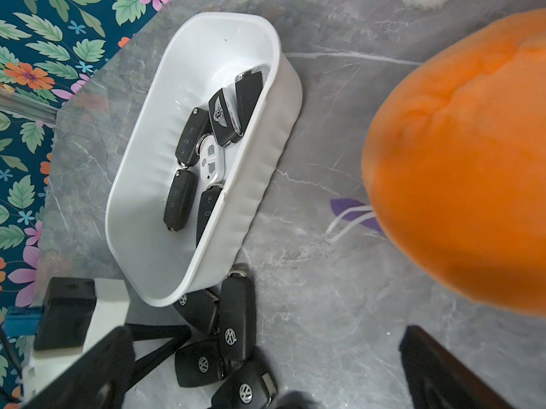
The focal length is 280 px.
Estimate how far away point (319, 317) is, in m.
0.212
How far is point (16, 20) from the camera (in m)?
0.497
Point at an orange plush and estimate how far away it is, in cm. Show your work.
Position in the image: (508, 158)
Edge pixels: (500, 19), (500, 306)
Span in the image = 306 - 19 = 287 px
Physical span ~ 10.3 cm
Depth = focal length * physical span / span in the image = 280 * 10.3 / 287 = 10.0 cm
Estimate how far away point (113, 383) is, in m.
0.085
